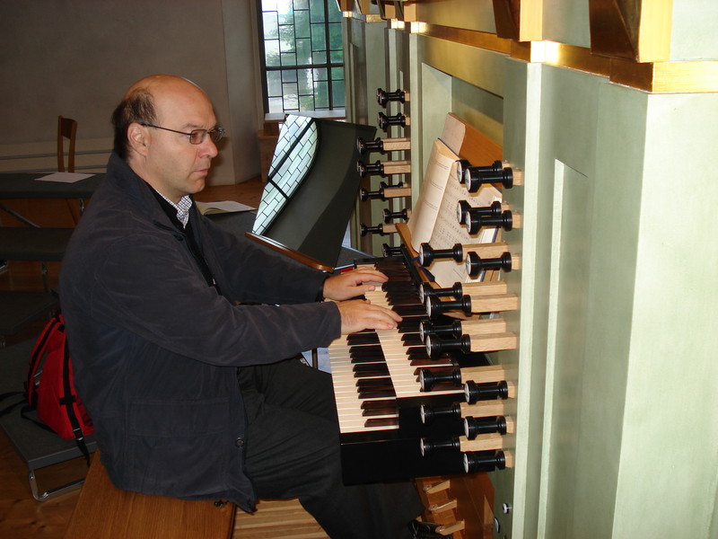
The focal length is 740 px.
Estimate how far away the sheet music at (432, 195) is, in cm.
219.9
